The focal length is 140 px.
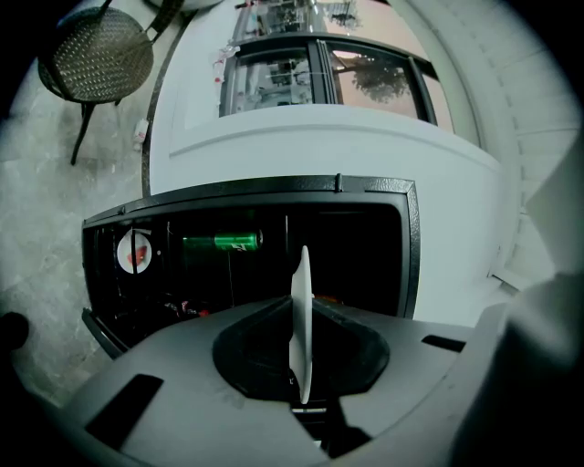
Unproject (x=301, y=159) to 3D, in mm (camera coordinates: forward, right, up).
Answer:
(460, 26, 263)

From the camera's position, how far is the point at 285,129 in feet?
1.455

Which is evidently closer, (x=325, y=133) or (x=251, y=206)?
(x=251, y=206)

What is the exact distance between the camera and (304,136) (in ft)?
1.470

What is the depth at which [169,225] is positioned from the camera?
188 mm

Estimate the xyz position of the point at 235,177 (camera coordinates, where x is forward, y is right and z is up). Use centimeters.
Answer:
(47.9, -22.2, 20.8)

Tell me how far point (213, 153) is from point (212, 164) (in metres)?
0.047

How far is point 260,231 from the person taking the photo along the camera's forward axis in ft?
1.130

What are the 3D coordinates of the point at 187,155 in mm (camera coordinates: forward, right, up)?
(476, -478, 342)

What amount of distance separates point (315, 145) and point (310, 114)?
0.127 m

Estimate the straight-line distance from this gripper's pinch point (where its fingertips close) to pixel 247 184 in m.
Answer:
0.130

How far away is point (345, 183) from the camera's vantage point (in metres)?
0.144

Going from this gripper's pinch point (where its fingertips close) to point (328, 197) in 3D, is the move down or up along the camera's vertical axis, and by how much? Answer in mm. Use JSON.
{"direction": "up", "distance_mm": 91}

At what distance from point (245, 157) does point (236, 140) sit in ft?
0.293

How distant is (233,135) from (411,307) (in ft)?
2.303

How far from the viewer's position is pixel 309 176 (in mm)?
147

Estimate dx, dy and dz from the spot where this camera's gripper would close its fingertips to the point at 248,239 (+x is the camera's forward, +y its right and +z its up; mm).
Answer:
(205, -116, 35)

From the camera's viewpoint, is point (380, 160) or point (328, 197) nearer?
point (328, 197)

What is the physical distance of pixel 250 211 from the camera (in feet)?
0.525

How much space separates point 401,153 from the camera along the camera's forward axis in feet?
1.424

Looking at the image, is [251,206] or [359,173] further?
[359,173]

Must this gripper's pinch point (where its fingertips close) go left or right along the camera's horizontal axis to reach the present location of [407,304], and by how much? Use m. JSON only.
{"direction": "right", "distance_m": 0.142}

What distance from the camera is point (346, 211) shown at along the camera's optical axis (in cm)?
16.1

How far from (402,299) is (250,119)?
26.54 inches

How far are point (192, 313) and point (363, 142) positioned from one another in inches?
31.88
